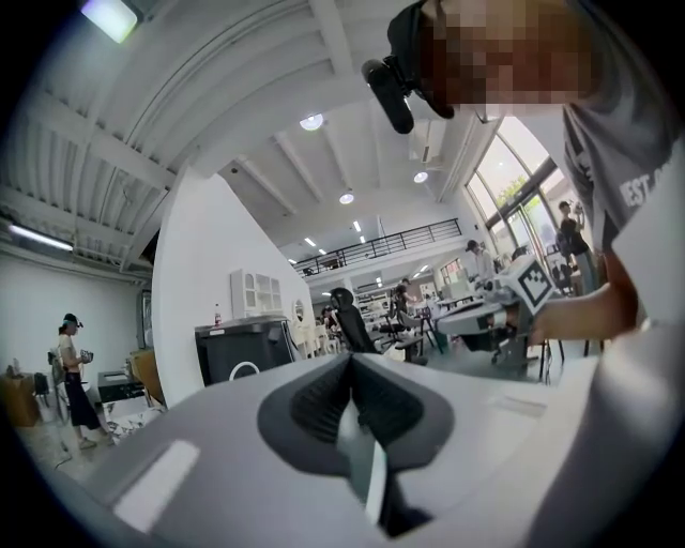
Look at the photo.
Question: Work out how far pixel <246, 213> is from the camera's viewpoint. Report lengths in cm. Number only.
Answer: 298.7

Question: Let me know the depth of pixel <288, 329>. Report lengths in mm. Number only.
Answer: 1270

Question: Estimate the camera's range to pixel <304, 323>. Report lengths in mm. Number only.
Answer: 4049

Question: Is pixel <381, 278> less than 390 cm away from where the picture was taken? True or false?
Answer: False

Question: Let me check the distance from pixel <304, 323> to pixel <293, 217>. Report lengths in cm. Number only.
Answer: 569.0

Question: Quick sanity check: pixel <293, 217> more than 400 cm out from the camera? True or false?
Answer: True

